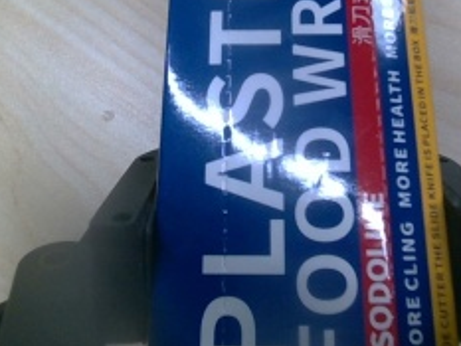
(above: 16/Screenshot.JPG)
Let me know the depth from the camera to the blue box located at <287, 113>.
3.1 in.
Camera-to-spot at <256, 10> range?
3.3 in.
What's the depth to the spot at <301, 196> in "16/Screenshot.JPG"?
3.0 in.
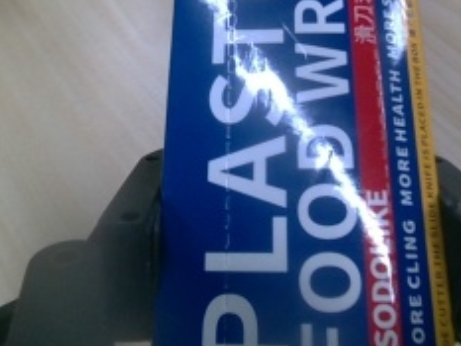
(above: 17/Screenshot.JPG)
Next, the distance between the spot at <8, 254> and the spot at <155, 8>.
5.1 in.
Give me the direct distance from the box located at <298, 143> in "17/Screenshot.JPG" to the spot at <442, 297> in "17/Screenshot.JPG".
1.2 in.
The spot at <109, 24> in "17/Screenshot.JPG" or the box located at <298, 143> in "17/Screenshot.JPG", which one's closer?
The box located at <298, 143> in "17/Screenshot.JPG".
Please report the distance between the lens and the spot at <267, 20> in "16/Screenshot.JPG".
3.3 in.
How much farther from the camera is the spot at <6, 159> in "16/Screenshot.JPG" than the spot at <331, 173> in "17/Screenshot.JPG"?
2.6 in.
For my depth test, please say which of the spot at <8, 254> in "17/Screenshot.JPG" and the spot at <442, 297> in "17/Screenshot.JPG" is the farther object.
The spot at <8, 254> in "17/Screenshot.JPG".
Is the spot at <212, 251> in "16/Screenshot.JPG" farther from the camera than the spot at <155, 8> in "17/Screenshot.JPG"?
No.
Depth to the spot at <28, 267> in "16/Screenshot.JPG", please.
2.6 in.
